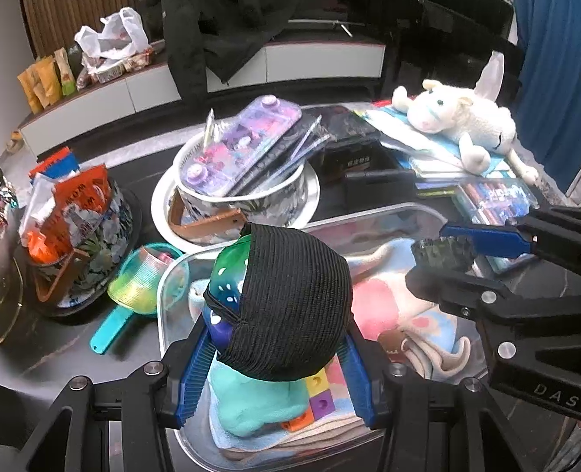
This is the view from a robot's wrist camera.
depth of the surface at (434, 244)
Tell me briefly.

Somewhere near 149 millimeters.

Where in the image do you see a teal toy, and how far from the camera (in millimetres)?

(257, 402), 129 millimeters

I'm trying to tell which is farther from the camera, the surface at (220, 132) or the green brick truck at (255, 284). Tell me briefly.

I can't answer that: there isn't a green brick truck in the photo.

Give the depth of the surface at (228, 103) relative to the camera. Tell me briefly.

It's 1121 millimeters away.

